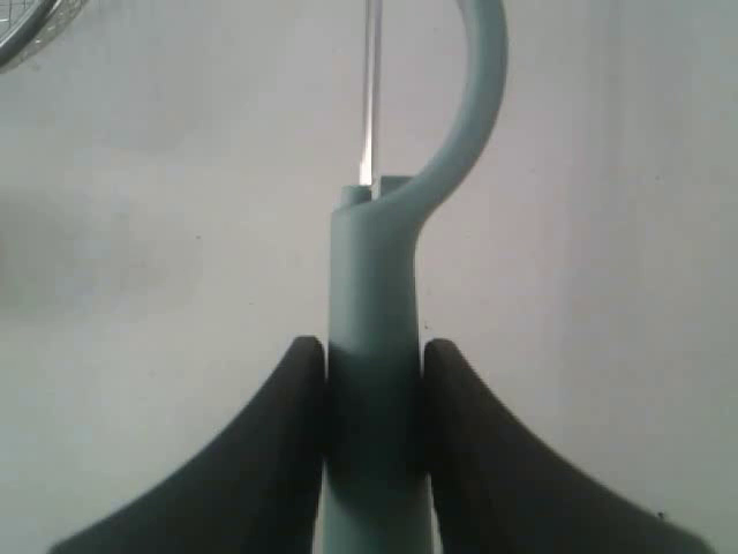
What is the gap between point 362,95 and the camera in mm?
228

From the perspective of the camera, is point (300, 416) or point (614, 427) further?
point (614, 427)

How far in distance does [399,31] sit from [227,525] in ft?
0.665

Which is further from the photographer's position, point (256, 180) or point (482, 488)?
point (256, 180)

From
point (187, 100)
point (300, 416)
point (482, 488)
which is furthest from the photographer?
point (187, 100)

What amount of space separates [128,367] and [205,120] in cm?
11.1

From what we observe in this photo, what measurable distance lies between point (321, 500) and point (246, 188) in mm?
150

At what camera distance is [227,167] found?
23.7 cm

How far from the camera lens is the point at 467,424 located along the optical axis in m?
0.084

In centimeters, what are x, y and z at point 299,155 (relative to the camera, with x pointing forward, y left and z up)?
(23.3, 2.8, 4.0)

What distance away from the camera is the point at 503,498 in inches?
2.61

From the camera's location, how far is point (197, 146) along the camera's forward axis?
23.8 centimetres

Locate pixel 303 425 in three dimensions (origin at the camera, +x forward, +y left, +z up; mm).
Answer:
(92, 10, -28)

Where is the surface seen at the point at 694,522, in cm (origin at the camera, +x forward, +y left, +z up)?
(21.8, -12.4, -10.3)

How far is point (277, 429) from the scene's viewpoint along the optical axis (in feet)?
0.274

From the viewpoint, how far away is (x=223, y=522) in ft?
0.202

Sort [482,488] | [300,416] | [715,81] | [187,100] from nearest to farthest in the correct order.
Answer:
[482,488] → [300,416] → [715,81] → [187,100]

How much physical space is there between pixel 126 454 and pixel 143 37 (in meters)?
0.178

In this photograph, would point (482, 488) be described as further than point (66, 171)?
No

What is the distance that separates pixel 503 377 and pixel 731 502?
95 mm

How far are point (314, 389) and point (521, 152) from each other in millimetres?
152

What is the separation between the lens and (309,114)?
23.1 cm

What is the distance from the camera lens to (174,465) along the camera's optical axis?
0.813 feet
